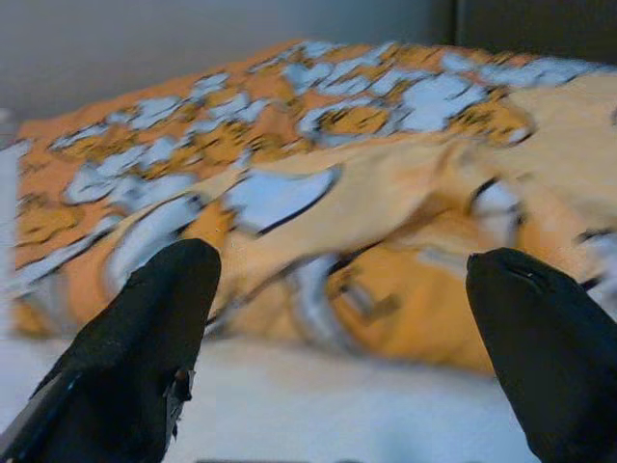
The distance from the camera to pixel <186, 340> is 81 mm.
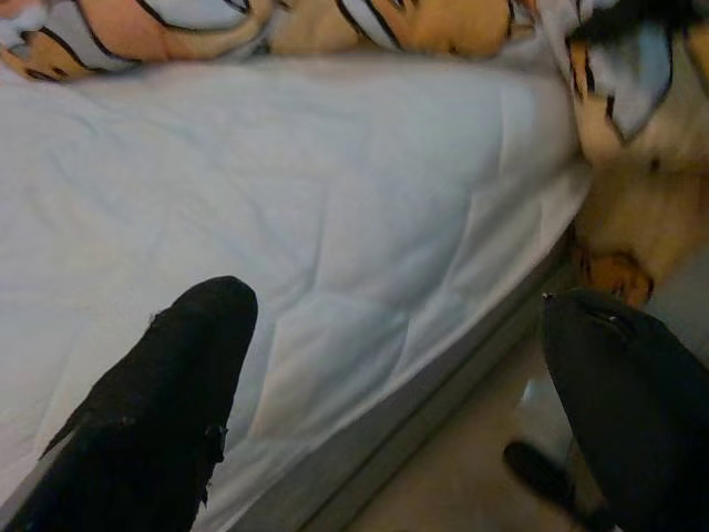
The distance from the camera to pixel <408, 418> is 543 mm.
